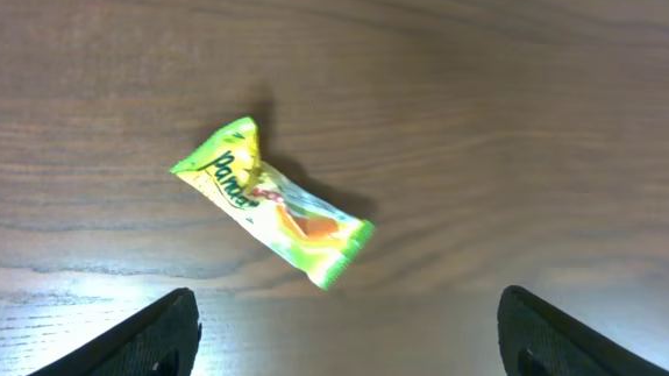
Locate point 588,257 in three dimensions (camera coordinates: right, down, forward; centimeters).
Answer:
(20.7, 5.7, 30.2)

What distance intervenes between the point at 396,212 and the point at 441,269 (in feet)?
0.186

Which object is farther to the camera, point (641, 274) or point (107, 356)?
point (641, 274)

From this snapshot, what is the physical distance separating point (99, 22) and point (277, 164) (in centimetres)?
14.2

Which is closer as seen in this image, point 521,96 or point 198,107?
point 198,107

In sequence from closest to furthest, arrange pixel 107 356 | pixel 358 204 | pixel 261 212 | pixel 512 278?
pixel 107 356 < pixel 261 212 < pixel 358 204 < pixel 512 278

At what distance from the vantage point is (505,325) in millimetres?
89

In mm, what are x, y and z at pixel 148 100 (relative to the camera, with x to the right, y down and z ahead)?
(-120, -56, 244)

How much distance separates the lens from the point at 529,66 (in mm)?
282

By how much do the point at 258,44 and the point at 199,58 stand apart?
40mm

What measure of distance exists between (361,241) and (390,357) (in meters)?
0.097

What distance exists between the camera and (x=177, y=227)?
253 mm

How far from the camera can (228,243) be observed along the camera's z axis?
258 mm

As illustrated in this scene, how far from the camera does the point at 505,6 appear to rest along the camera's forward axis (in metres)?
0.276

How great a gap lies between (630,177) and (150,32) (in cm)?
37.9

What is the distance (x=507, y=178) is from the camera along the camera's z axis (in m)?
0.286

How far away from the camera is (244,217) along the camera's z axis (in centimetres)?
23.1

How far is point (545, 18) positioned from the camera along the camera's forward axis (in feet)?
0.922

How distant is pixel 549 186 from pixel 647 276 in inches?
4.86

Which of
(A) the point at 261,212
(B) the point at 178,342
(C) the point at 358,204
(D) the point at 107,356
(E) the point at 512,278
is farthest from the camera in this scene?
(E) the point at 512,278

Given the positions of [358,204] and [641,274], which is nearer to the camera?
[358,204]

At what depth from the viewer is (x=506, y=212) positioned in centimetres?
28.8

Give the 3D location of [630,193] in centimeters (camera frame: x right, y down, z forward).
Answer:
(24.5, 0.5, 30.4)
